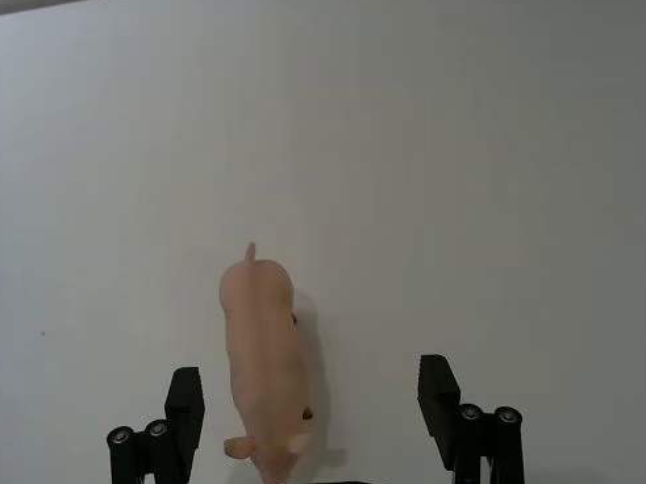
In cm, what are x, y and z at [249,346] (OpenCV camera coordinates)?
(-2.7, 3.8, 18.9)

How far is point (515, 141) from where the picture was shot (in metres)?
0.294

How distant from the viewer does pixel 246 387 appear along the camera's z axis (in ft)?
0.603

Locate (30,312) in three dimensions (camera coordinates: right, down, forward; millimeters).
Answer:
(-148, 36, 253)

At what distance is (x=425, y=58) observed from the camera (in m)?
0.336

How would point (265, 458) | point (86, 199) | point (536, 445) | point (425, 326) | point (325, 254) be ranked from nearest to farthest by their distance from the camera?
point (265, 458) < point (536, 445) < point (425, 326) < point (325, 254) < point (86, 199)

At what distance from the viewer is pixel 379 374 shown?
22.8cm

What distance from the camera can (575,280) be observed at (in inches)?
9.69

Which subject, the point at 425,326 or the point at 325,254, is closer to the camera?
the point at 425,326

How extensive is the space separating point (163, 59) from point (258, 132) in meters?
0.103

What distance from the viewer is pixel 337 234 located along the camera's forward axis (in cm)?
26.7

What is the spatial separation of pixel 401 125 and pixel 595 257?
0.408ft

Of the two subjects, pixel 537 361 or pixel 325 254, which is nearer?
pixel 537 361

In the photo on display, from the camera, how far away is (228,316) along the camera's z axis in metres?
0.200

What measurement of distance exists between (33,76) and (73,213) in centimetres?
13.6

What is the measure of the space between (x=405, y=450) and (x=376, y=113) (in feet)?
0.626

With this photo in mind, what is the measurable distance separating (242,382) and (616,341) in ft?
0.531

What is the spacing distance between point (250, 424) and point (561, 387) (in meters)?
0.131

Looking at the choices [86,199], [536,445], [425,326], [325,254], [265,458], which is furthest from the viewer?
[86,199]

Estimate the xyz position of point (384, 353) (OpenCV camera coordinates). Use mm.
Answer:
(27, 50, 233)

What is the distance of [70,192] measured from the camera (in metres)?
0.294

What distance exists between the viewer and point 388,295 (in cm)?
24.8

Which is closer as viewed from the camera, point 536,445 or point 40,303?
point 536,445
